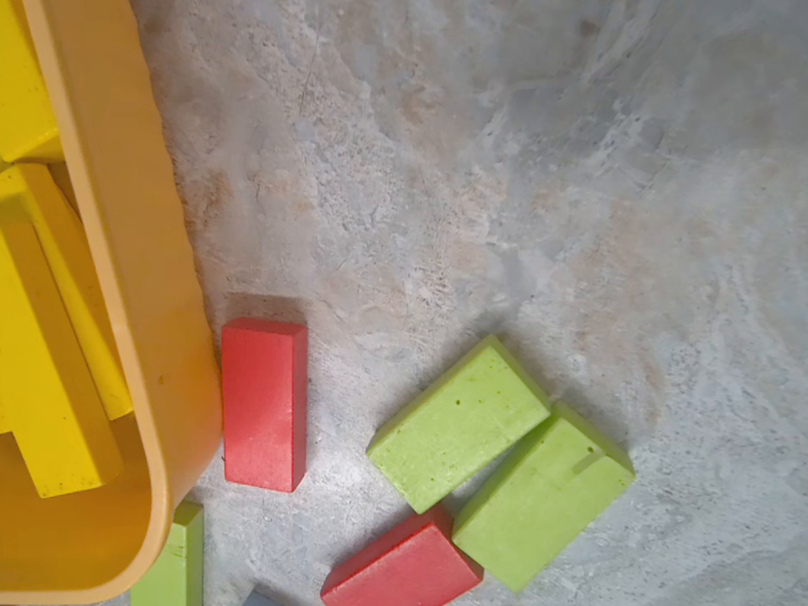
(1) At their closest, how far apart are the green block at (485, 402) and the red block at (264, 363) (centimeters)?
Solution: Roughly 2.7 centimetres.
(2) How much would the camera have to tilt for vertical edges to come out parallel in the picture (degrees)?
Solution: Roughly 72 deg.
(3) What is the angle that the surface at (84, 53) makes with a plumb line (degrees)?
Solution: Roughly 11 deg.
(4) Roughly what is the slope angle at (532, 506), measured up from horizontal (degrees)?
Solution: Roughly 1 deg.
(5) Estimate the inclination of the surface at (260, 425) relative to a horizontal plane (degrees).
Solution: Roughly 1 deg.
